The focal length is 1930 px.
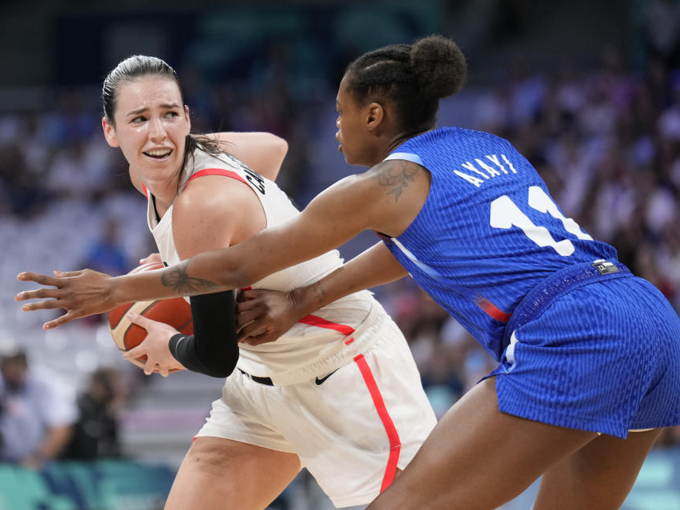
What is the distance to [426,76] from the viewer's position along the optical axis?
5.82 metres

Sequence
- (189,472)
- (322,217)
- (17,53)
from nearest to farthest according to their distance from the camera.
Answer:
(322,217) → (189,472) → (17,53)

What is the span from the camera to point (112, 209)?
22.0 meters

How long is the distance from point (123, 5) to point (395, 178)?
1028 inches

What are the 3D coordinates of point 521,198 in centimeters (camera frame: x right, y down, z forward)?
(52, -16, 549)

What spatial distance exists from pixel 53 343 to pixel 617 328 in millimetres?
13832

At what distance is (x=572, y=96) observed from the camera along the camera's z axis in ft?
69.2

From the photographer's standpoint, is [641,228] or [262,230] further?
[641,228]

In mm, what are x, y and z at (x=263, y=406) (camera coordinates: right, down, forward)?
(-275, 543, 6929)

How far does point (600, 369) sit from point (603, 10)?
23.2 metres

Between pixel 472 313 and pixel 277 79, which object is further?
pixel 277 79

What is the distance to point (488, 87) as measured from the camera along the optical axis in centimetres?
2627

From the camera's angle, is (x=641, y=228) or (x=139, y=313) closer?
(x=139, y=313)

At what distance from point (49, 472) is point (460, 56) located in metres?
7.78

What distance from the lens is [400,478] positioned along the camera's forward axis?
5.20m

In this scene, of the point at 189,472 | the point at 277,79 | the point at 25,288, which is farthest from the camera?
the point at 277,79

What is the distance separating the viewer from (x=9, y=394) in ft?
46.3

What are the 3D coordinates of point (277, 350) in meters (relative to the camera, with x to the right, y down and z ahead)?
(-0.22, 0.34, 6.79)

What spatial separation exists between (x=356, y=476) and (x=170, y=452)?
9.33 meters

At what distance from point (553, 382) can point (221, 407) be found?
240 centimetres

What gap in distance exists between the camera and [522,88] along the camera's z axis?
22.0m

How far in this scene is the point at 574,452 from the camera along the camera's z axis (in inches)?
214

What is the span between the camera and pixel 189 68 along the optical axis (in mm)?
28431
